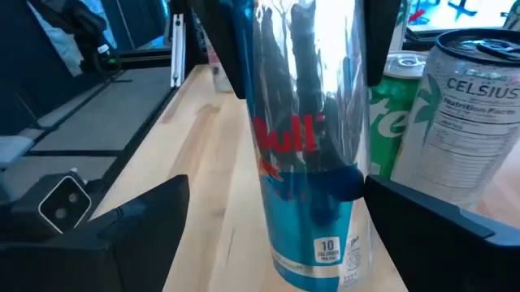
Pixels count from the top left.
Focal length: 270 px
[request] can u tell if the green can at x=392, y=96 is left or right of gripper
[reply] right
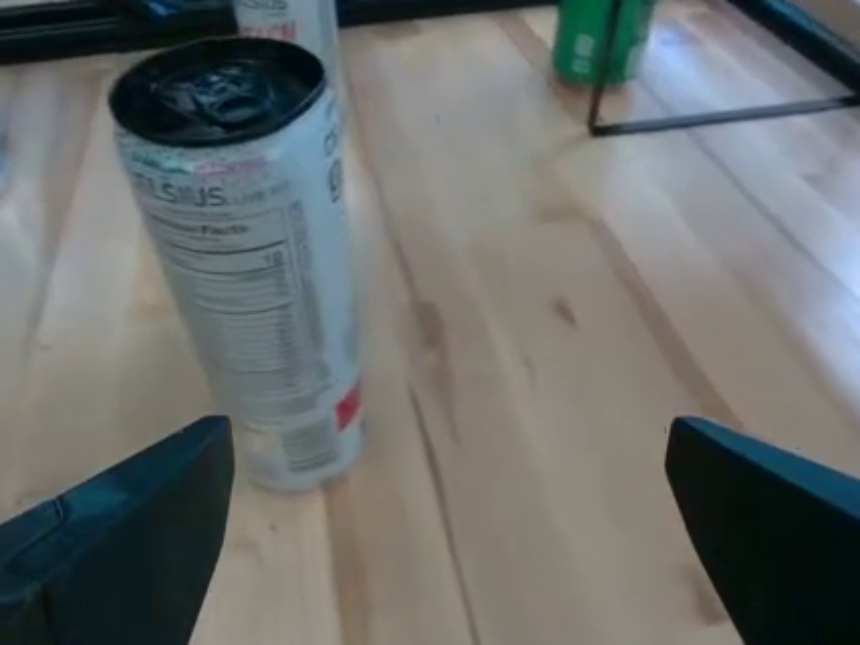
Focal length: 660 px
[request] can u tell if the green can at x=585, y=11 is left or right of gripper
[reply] right
